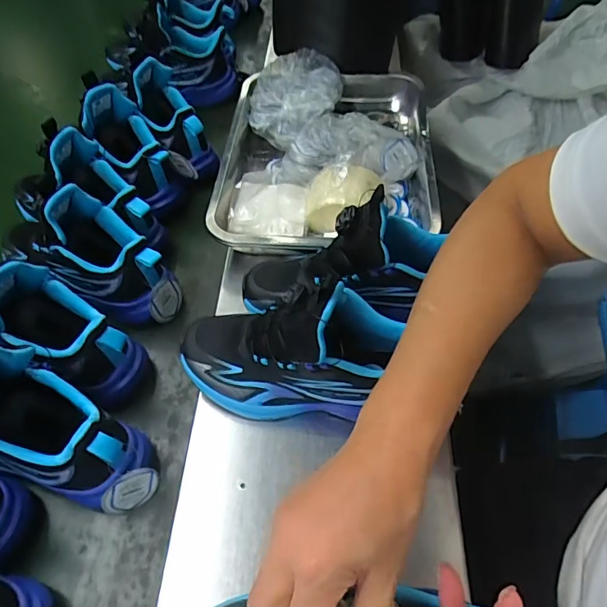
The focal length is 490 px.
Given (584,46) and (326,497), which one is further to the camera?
(584,46)

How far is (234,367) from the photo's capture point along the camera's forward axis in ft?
1.43

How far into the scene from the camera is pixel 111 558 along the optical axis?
407 millimetres

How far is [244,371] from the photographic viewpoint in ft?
1.42

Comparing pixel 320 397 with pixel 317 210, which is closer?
pixel 320 397

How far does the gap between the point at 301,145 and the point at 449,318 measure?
0.41 m

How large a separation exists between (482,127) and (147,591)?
0.88m

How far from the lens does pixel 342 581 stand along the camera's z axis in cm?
23.2

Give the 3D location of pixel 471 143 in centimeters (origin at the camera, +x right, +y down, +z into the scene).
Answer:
(30.2, -28.9, 87.3)

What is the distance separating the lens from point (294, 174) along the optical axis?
626 mm

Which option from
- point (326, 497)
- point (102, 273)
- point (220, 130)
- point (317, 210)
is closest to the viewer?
point (326, 497)

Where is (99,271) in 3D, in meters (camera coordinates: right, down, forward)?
(-0.210, -0.033, 0.501)

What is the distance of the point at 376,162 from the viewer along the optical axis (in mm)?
610

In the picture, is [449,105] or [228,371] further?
[449,105]

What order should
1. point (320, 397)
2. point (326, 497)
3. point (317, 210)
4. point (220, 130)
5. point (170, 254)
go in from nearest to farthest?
point (326, 497) < point (320, 397) < point (317, 210) < point (170, 254) < point (220, 130)

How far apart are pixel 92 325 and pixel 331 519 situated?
282 mm

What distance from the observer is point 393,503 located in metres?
0.24

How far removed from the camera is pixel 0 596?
0.34 metres

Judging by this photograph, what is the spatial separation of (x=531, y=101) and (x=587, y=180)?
77.9 cm

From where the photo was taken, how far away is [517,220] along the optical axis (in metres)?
0.31

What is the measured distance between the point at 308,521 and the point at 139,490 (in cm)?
23.2

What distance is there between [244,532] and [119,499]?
0.11 m

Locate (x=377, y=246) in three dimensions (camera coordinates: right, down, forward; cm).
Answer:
(6.4, -4.9, 42.0)
